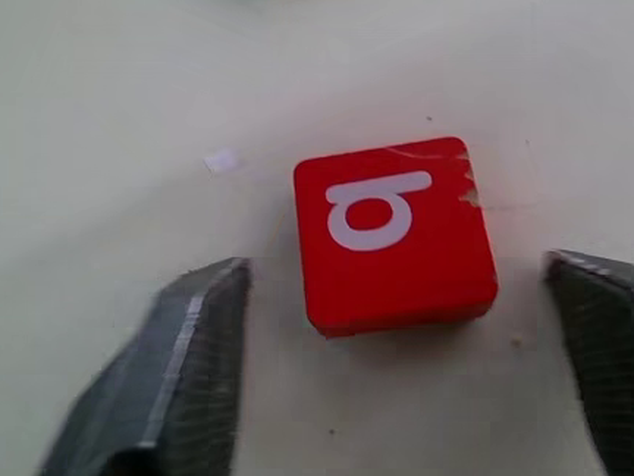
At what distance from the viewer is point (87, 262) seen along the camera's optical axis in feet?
0.388

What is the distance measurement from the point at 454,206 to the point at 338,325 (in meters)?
0.029

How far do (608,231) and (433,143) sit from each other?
4.0cm

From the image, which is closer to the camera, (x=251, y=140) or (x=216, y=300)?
(x=216, y=300)

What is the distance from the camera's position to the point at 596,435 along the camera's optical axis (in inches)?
3.16

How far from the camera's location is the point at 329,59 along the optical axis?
0.135m

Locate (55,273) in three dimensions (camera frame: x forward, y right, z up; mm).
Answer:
(118, -53, -7)

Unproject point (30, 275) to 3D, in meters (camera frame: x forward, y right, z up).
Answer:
(0.118, -0.058, -0.008)

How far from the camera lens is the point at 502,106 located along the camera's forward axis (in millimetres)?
125

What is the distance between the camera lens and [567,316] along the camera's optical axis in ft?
0.316

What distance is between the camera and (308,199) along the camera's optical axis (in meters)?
0.103

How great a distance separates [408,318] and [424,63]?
0.065 m

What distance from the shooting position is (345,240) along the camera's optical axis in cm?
9.8

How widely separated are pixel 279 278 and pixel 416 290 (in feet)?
0.103

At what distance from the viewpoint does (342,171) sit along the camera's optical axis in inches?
4.10

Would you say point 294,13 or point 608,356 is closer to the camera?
point 608,356

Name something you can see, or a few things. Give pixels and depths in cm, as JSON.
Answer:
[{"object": "block", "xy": [394, 234], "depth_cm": 9.8}]
